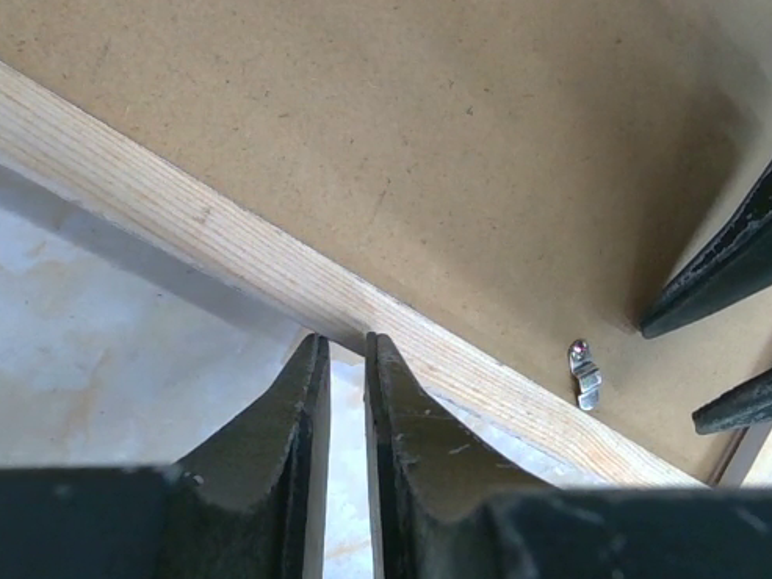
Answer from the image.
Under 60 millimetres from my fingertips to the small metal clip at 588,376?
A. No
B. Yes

A. No

